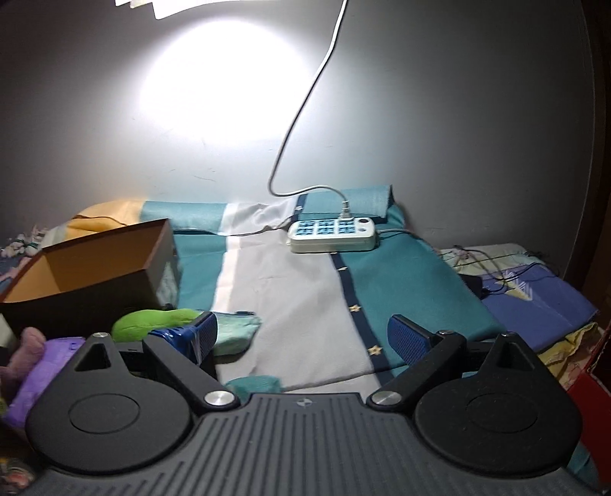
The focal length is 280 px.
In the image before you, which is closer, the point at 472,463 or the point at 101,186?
the point at 472,463

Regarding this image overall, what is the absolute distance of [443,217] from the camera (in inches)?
30.12

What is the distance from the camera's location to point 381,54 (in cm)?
57.5

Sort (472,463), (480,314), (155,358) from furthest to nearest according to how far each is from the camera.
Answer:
1. (480,314)
2. (155,358)
3. (472,463)

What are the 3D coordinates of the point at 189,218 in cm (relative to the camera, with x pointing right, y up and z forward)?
(-28.3, 7.0, 65.7)

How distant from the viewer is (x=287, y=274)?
0.491m

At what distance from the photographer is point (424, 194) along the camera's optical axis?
0.735 m

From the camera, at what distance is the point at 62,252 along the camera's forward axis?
0.431m

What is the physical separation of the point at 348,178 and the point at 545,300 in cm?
57.8

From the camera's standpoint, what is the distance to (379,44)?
0.563 m

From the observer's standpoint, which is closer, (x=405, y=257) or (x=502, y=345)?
(x=502, y=345)

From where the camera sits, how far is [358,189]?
691mm

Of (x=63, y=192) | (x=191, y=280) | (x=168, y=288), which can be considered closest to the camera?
(x=168, y=288)

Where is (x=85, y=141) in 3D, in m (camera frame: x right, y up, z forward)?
(-0.637, 0.303, 0.599)

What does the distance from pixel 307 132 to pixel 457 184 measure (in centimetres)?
44.9

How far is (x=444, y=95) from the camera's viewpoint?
2.040 ft

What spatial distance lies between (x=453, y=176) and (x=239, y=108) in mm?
602

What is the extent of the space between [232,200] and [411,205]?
48.2 centimetres

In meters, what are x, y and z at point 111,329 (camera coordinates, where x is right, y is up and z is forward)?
(-0.270, -0.115, 0.317)

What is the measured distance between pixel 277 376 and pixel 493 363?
0.275 meters

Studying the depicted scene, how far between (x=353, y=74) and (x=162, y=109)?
48.4 cm

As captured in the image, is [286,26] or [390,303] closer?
[390,303]

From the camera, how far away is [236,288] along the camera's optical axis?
45.9 cm
